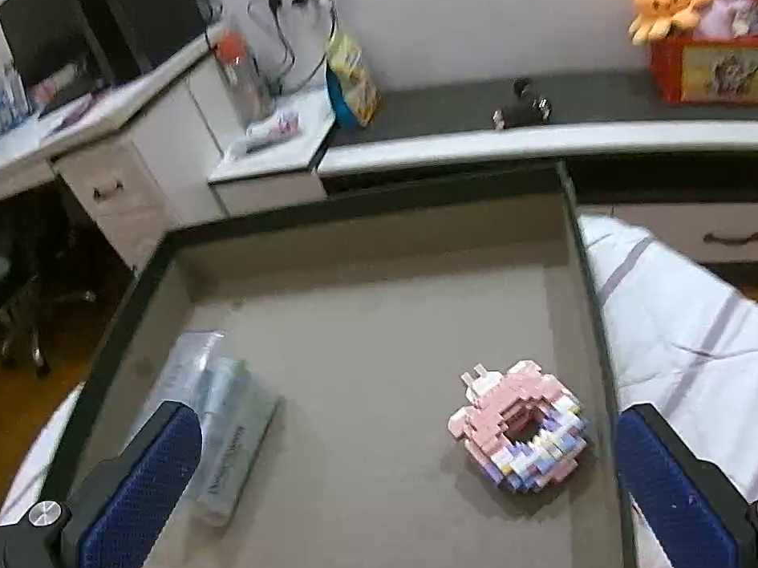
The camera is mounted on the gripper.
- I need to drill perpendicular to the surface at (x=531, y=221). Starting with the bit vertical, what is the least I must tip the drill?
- about 74 degrees
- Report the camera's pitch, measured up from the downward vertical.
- about 46 degrees
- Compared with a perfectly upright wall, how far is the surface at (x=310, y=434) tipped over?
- about 88 degrees
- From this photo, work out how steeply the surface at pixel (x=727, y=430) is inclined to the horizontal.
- about 0 degrees
